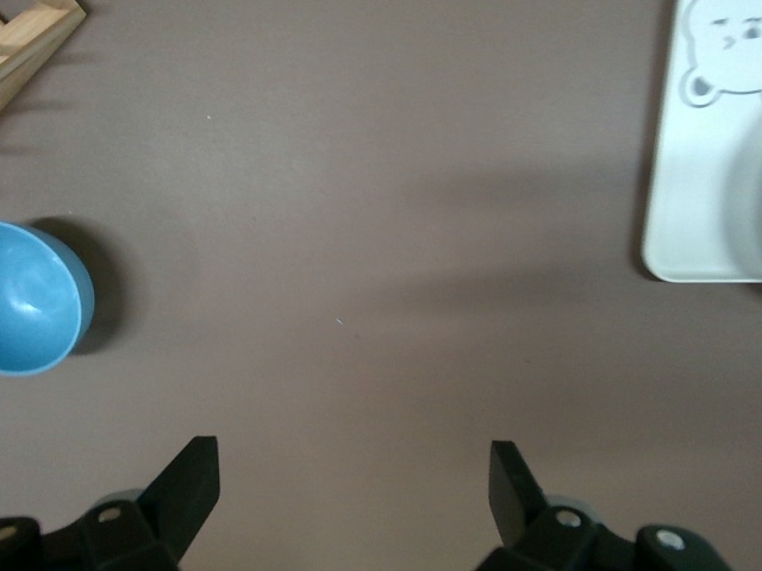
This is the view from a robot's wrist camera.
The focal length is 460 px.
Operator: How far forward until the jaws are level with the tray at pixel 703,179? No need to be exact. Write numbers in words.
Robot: twenty-six centimetres
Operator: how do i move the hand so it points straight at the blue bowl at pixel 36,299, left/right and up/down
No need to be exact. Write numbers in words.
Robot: left: thirty-two centimetres, then up: three centimetres
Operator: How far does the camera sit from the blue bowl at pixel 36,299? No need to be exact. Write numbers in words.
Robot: forty-three centimetres
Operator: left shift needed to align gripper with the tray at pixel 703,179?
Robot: no
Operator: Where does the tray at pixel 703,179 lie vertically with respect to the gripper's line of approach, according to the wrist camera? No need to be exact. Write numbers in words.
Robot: up: fourteen centimetres
